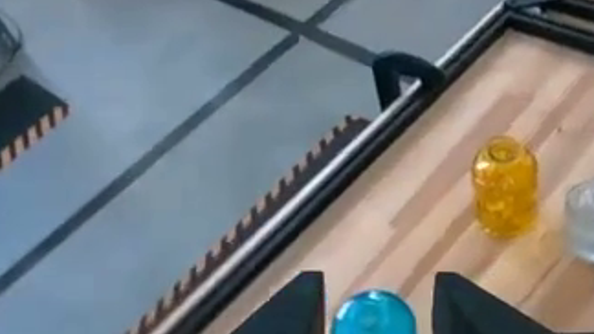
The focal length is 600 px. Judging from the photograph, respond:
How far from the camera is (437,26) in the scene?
2.214m

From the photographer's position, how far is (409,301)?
21.80 inches

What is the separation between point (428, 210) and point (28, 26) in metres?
2.996

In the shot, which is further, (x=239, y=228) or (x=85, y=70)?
(x=85, y=70)

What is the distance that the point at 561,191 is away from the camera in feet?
1.917

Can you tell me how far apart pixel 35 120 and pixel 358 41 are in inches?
53.75

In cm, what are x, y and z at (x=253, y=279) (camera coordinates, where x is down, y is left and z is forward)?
(11.8, 4.4, 62.0)

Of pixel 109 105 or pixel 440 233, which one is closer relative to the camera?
pixel 440 233

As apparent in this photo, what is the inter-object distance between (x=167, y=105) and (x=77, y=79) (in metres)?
0.552

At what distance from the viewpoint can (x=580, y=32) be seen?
709mm

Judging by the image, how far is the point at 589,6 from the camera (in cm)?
72.7

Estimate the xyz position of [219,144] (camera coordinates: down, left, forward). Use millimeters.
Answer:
(-78, 271, 2122)

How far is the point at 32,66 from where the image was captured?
9.269ft

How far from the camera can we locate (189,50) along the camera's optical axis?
257.0 cm

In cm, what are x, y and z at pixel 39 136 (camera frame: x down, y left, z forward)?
(-11.8, 103.3, 245.9)

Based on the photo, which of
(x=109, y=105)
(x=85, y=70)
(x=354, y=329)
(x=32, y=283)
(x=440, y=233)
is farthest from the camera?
(x=85, y=70)

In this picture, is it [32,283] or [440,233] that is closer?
[440,233]

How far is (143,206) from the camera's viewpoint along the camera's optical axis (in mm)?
2022

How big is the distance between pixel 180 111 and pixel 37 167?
1.926 feet

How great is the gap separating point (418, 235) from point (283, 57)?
1.826 meters

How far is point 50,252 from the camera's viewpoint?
1998mm

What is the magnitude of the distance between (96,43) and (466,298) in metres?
2.955

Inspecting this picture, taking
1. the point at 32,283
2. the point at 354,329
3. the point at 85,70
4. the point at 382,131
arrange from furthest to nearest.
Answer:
the point at 85,70, the point at 32,283, the point at 382,131, the point at 354,329
